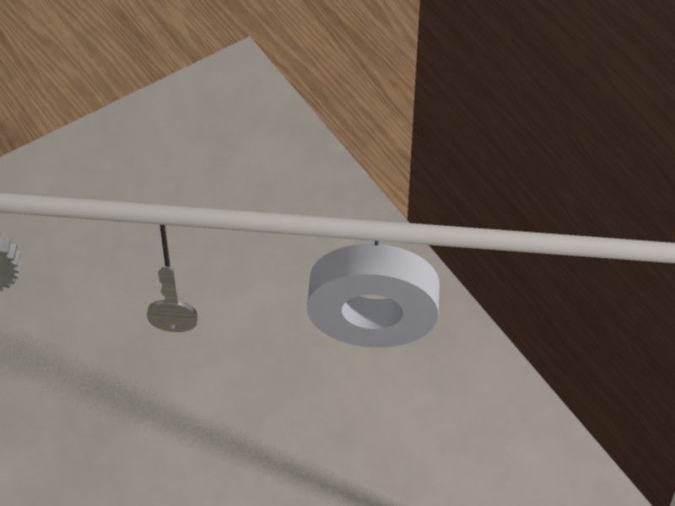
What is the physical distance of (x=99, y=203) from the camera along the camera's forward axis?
35.83 inches

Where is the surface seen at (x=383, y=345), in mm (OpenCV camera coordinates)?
(25, 49, 958)

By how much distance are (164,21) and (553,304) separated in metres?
1.262

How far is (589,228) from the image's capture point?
5.295 ft

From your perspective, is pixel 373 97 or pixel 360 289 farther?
pixel 373 97

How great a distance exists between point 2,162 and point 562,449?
0.518 metres

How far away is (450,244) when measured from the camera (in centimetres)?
90.2

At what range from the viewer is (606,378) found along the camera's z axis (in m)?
1.729

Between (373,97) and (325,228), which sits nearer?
(325,228)

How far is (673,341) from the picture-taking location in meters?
1.577

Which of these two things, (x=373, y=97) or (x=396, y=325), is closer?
(x=396, y=325)

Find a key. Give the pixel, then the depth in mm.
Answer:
(170, 308), 978 mm

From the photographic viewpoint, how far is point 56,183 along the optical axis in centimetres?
146.9

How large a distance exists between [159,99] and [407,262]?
648mm

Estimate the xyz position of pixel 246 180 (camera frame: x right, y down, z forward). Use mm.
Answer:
(-74, -59, 1471)

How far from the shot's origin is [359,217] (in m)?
1.450

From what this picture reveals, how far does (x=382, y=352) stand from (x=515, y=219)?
0.405 meters

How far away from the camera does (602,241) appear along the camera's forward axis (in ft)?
2.944
